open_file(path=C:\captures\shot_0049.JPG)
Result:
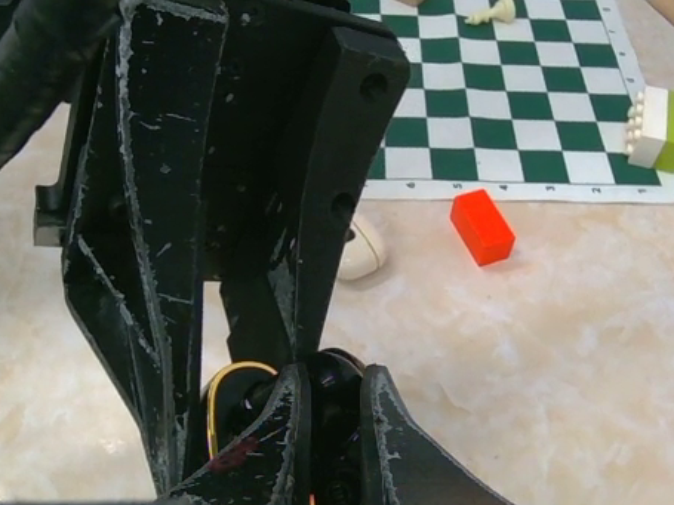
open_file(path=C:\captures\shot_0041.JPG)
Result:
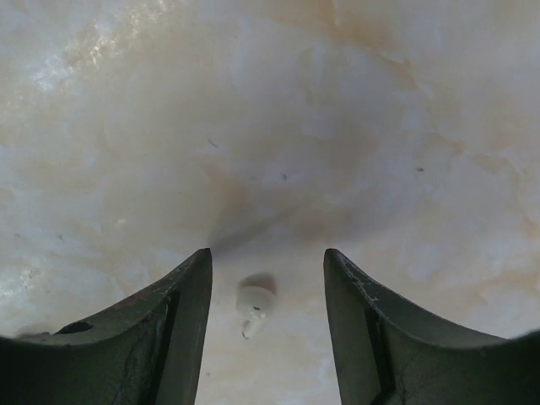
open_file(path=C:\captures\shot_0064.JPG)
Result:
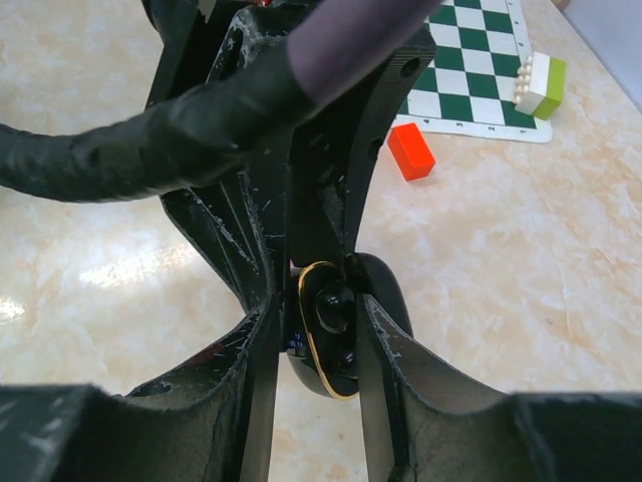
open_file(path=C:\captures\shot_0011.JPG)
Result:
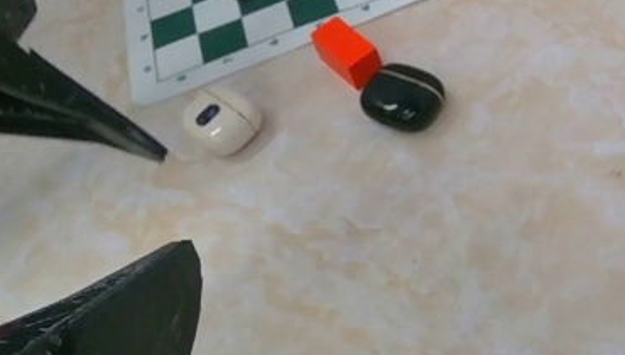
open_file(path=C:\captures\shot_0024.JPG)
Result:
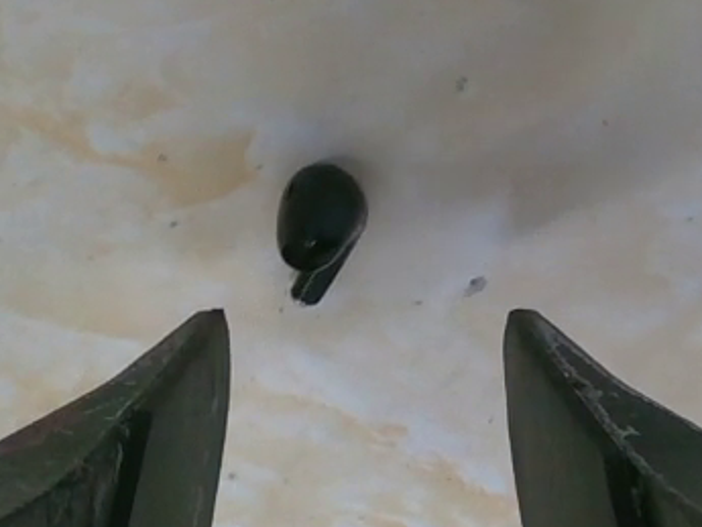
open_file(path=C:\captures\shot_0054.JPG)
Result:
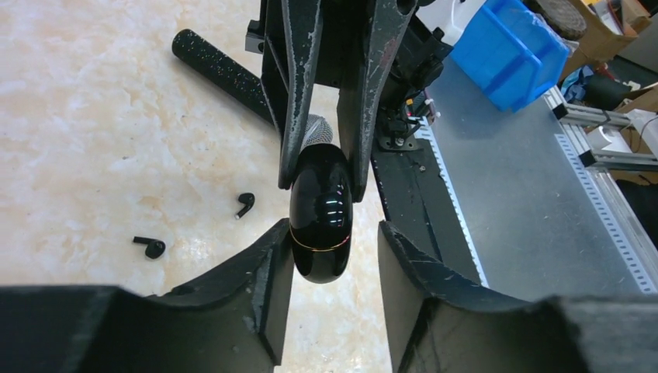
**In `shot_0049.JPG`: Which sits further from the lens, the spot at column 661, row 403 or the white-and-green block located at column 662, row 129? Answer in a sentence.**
Of the white-and-green block located at column 662, row 129 and the spot at column 661, row 403, the camera is farther from the white-and-green block located at column 662, row 129.

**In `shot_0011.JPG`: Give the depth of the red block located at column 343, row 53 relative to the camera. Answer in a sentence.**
The range from the camera to the red block located at column 343, row 53 is 50.3 cm.

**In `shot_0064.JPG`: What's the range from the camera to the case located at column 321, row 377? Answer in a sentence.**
The case located at column 321, row 377 appears at a camera distance of 15.8 cm.

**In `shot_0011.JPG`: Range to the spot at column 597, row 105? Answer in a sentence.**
Judging by eye, the spot at column 597, row 105 is 44.1 cm from the camera.

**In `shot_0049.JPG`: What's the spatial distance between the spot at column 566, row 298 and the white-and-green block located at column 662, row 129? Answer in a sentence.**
The estimated distance from the white-and-green block located at column 662, row 129 to the spot at column 566, row 298 is 17.1 cm.

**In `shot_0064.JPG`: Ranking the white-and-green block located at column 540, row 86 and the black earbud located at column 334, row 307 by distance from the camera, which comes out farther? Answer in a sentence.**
Of the white-and-green block located at column 540, row 86 and the black earbud located at column 334, row 307, the more distant from the viewpoint is the white-and-green block.

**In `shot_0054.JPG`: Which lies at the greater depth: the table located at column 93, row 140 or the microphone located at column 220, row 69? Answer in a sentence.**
Depth comparison of the table located at column 93, row 140 and the microphone located at column 220, row 69: the farther is the microphone.

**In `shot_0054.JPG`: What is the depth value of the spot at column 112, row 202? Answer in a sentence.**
The camera sees the spot at column 112, row 202 at a depth of 32.7 cm.

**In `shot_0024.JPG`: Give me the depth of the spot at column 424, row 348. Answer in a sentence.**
The spot at column 424, row 348 appears at a camera distance of 18.2 cm.

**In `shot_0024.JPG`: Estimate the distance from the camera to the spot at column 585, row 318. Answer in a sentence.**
Relative to the camera, the spot at column 585, row 318 sits at a depth of 17.8 cm.

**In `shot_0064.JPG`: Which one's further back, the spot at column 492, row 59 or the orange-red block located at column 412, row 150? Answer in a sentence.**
From the camera's viewpoint, the farther of the spot at column 492, row 59 and the orange-red block located at column 412, row 150 is the spot at column 492, row 59.

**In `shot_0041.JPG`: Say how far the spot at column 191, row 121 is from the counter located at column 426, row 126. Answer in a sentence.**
A string stretched from the spot at column 191, row 121 to the counter located at column 426, row 126 would measure 8.7 cm.

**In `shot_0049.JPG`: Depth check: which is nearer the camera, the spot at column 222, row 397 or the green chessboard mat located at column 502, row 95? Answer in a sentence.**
In the depth comparison of the spot at column 222, row 397 and the green chessboard mat located at column 502, row 95, the closer one is the spot at column 222, row 397.

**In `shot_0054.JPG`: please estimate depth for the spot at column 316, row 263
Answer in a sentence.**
Looking through the camera, the spot at column 316, row 263 is about 11.9 cm away.

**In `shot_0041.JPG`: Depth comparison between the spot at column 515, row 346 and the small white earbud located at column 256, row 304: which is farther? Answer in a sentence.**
Out of the spot at column 515, row 346 and the small white earbud located at column 256, row 304, the one further from the camera is the small white earbud located at column 256, row 304.

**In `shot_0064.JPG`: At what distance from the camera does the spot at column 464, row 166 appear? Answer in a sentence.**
The depth of the spot at column 464, row 166 is 45.0 cm.

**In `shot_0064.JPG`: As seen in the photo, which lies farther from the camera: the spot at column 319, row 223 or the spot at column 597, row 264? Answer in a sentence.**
Between the spot at column 319, row 223 and the spot at column 597, row 264, the object deeper in the scene is the spot at column 597, row 264.

